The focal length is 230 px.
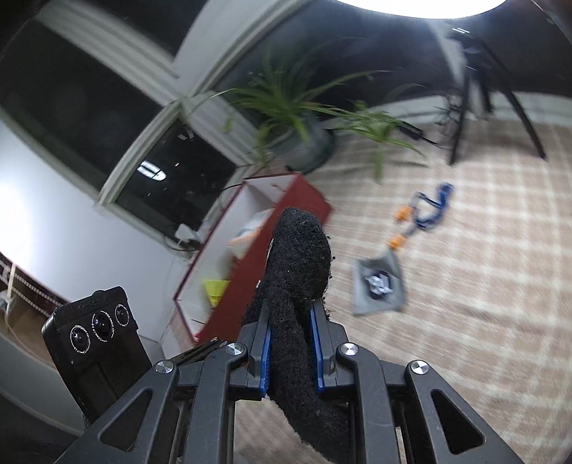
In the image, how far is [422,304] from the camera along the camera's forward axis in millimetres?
214

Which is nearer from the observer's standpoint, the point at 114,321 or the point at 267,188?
the point at 114,321

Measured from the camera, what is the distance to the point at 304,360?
0.080m

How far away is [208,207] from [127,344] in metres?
0.682

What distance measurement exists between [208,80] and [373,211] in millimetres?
568

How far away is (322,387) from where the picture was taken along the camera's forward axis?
0.063 metres

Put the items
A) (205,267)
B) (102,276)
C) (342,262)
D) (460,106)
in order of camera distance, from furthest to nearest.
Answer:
(102,276)
(205,267)
(342,262)
(460,106)

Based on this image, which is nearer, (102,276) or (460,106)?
(460,106)

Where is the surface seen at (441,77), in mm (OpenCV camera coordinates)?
(282, -291, 282)

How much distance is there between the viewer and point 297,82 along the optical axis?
0.421 m

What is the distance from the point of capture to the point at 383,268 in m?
0.256

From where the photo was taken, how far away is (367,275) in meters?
0.270

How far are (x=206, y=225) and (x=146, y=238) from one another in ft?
0.639

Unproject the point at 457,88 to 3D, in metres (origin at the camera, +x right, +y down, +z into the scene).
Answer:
(0.314, -0.276, 0.279)

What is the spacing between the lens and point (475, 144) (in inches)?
9.81

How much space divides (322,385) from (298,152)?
46.6 centimetres

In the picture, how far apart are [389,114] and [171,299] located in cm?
78.0

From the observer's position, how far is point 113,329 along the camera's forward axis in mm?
128

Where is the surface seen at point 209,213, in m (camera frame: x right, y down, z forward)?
(-0.264, -0.065, 0.772)

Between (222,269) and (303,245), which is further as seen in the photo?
(222,269)

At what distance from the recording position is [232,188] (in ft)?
2.576

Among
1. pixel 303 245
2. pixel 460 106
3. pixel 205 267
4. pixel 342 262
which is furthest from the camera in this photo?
pixel 205 267
